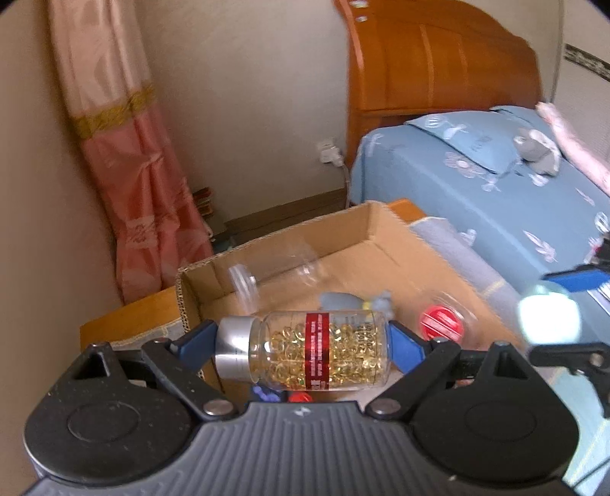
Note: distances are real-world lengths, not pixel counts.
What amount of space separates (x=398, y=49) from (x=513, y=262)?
84.4cm

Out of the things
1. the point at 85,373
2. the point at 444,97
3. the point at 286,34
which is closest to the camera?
the point at 85,373

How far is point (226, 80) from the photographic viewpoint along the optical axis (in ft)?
2.677

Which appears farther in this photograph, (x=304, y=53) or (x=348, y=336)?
(x=304, y=53)

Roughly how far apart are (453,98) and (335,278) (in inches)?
46.92

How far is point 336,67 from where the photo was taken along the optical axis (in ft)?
3.068

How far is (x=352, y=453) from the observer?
45mm

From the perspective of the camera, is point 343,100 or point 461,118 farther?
point 343,100

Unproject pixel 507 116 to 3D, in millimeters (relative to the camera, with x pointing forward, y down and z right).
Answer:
(1008, -693, 1020)

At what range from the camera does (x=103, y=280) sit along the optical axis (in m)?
0.546

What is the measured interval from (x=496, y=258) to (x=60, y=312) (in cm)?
91.7

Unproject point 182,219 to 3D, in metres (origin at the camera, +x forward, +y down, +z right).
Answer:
(0.804, -0.112, -0.362)

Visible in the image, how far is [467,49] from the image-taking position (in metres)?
0.903

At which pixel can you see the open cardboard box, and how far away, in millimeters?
[275, 244], 305 millimeters

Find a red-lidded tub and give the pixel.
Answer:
[440, 322]

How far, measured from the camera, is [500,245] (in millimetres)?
574

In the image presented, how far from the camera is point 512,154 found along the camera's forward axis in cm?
78.5

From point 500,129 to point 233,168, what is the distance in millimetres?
1100

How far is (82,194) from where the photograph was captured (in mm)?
517
